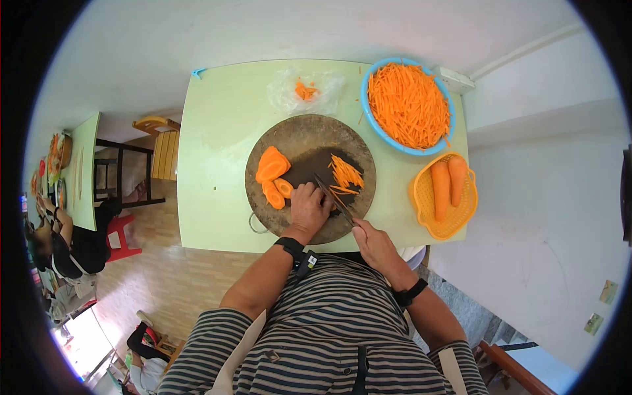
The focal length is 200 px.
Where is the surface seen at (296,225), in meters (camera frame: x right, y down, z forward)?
(-0.076, 0.068, 0.458)

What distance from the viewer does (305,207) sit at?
0.45 metres

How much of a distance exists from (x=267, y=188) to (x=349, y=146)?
0.23m

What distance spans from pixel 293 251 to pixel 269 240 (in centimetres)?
13.9

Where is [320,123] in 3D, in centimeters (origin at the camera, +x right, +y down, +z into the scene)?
(-2.4, -18.5, 49.9)

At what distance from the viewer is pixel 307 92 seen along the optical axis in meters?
0.52

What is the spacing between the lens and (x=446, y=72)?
18.88 inches

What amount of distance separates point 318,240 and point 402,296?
0.804 feet

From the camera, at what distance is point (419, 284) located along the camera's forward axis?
0.36 metres

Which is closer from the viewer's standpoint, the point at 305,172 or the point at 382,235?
the point at 382,235

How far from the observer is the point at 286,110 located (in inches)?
19.11

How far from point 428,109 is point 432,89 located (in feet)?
0.22

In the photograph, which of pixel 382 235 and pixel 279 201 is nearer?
pixel 382 235

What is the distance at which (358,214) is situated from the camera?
521 millimetres

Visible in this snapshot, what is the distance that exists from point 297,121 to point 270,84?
0.13m

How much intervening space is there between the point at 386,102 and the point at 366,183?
0.21 metres

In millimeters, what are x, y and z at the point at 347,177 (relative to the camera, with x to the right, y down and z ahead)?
(43, -45, 507)

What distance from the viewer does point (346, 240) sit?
0.59 meters

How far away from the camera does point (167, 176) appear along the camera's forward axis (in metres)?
0.88

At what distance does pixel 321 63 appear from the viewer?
0.49 metres

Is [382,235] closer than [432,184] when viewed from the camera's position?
Yes
